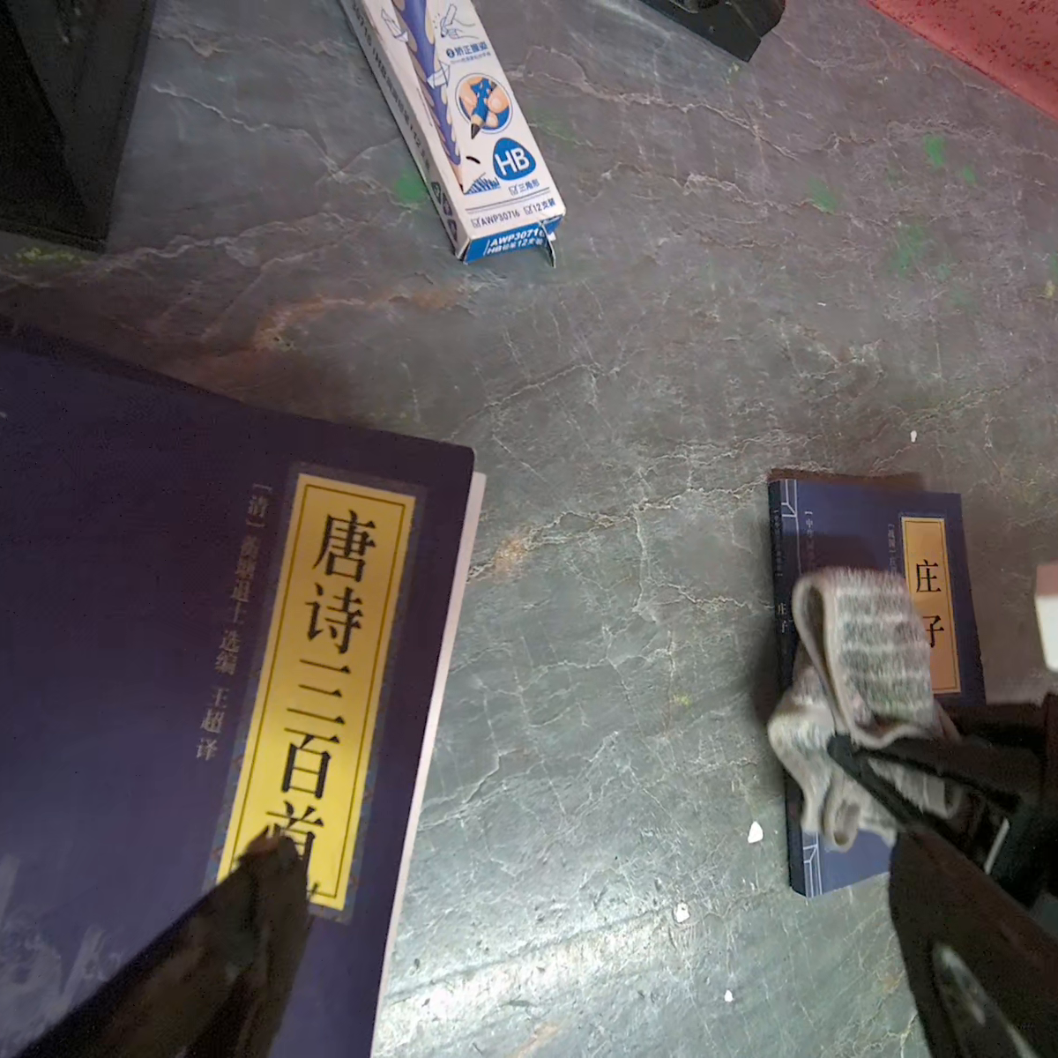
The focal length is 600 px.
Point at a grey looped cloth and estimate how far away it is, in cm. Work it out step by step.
Pixel: (873, 659)
Opposite edges: (767, 733), (930, 683)
Span in the image = √((930 - 767)² + (733 - 683)²) = 170 px
Physical span ≈ 7.4 cm
Depth = focal length · physical span / span in the image = 600 · 7.4 / 170 = 26.1 cm
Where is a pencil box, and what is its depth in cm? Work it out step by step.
Pixel: (481, 138)
Opposite edges: (407, 142), (513, 94)
Span in the image = √((513 - 407)² + (142 - 94)²) = 116 px
Physical span ≈ 4.9 cm
Depth = focal length · physical span / span in the image = 600 · 4.9 / 116 = 25.3 cm
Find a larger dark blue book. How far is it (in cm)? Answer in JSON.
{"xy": [35, 640], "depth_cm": 13.2}
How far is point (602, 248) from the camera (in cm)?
27.9
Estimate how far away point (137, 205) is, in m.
0.195
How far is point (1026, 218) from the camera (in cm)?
47.3
